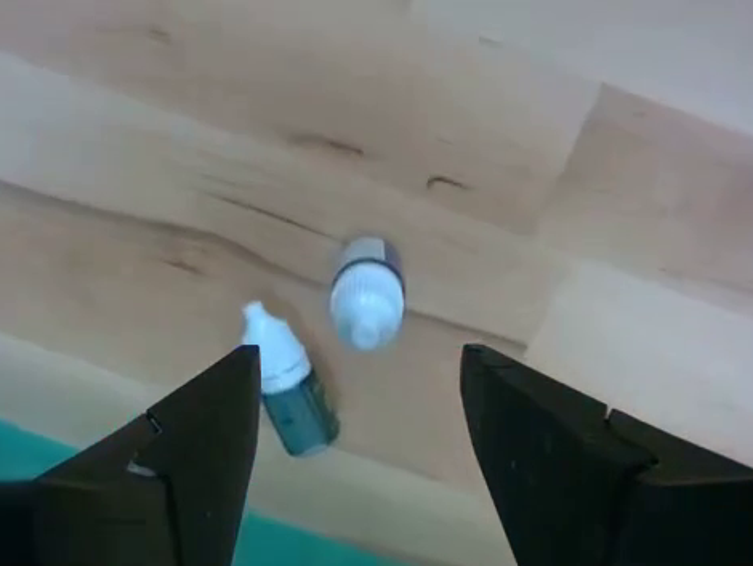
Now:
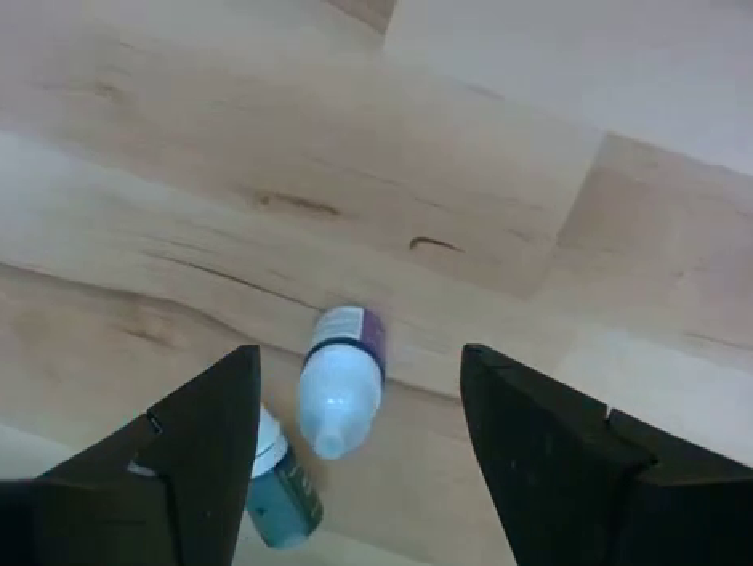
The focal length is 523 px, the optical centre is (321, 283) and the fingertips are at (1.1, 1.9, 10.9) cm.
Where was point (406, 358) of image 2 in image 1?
[420, 286]
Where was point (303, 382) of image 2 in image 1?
[335, 297]
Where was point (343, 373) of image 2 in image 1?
[371, 285]
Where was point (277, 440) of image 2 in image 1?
[302, 360]
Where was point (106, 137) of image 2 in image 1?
[155, 79]
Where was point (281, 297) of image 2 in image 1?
[308, 230]
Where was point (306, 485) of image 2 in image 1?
[327, 402]
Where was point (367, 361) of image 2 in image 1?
[391, 277]
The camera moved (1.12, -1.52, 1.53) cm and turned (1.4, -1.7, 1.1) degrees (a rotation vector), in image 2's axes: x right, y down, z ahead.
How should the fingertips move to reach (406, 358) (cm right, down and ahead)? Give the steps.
Match in image 1: (420, 286)
Lens distortion: small
With the camera's turn undone = (420, 286) rotated by (-1.4, 1.7, -1.1) degrees = (436, 297)
Parallax in y = 297 − 358 = -61 px
Pixels from centre = 297 − 283 = 14 px
Depth = (focal length × move down − pixels from centre × move ahead) ÷ parallax = (523 × (-1.52) − 14 × 1.53) ÷ (-61) = (-794.96 − 21.42) ÷ (-61) = -816.38 ÷ (-61) = 13.4 cm
Right of the camera = (x − centre x) × depth ÷ focal length = (406 − 321) × 13.4 ÷ 523 = 2.2 cm
Down from the camera = (y − centre y) × depth ÷ focal length = (358 − 283) × 13.4 ÷ 523 = 1.9 cm
From the fingertips = (right, down, depth) − fingertips = (2.2, 1.9, 13.4) − (1.1, 1.9, 10.9) = (1.1, 0.0, 2.5) cm
Would the fingertips close on that exact spot? no
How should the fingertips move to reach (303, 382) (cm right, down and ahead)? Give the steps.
Match in image 1: (335, 297)
Lens distortion: small
With the camera's turn undone = (335, 297) rotated by (-1.4, 1.7, -1.1) degrees = (351, 309)
Parallax in y = 309 − 382 = -73 px
Pixels from centre = 309 − 283 = 26 px
Depth = (focal length × move down − pixels from centre × move ahead) ÷ parallax = (523 × (-1.52) − 26 × 1.53) ÷ (-73) = (-794.96 − 39.78) ÷ (-73) = -834.74 ÷ (-73) = 11.4 cm
Right of the camera = (x − centre x) × depth ÷ focal length = (303 − 321) × 11.4 ÷ 523 = -0.4 cm
Down from the camera = (y − centre y) × depth ÷ focal length = (382 − 283) × 11.4 ÷ 523 = 2.2 cm
From the fingertips = (right, down, depth) − fingertips = (-0.4, 2.2, 11.4) − (1.1, 1.9, 10.9) = (-1.5, 0.3, 0.5) cm
Would the fingertips close on that exact spot? yes
